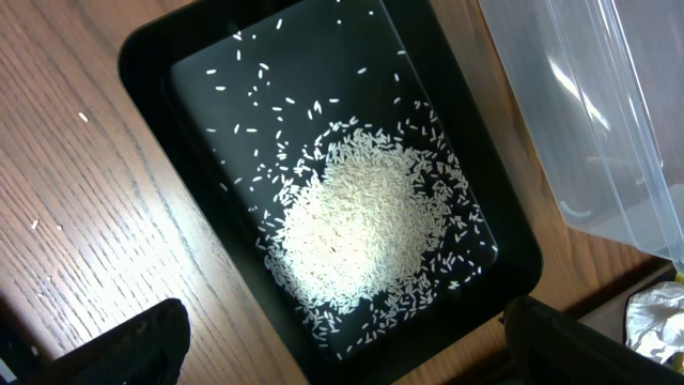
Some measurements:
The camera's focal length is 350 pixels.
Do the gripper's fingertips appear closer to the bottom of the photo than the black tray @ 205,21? yes
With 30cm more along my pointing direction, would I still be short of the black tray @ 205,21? no
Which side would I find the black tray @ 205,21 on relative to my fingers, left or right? left
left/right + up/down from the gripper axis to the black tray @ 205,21 left by 8.4cm and up by 7.3cm
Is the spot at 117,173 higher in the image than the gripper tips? yes
